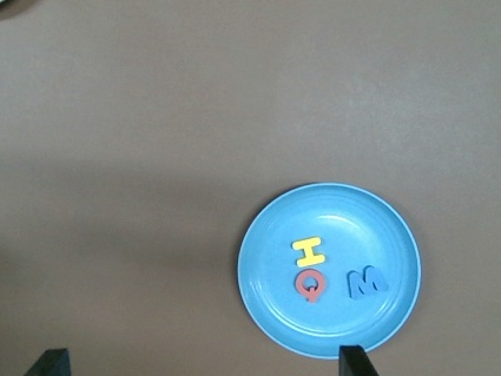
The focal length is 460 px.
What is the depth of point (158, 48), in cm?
52.7
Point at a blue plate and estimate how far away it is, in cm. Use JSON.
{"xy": [331, 270], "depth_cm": 51.7}
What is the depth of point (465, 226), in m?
0.501
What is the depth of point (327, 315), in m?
0.520
